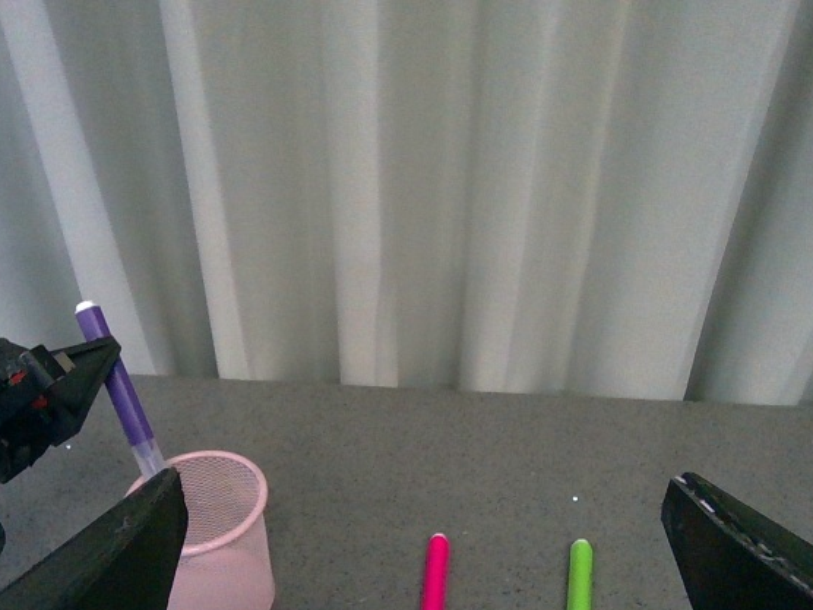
Q1. The green pen at (579,556) within 23 cm of the fingers' ends?
A1. No.

Q2. The pink pen at (436,556) closer than 26 cm to the fingertips?
A2. No.

Q3. Can you tell me the distance from the gripper's fingers to the cup? Answer in cm.
A3. 29.1 cm.

Q4. Estimate the distance between the fingertips and the purple pen at (89,315). Answer in cm.
A4. 29.1 cm.

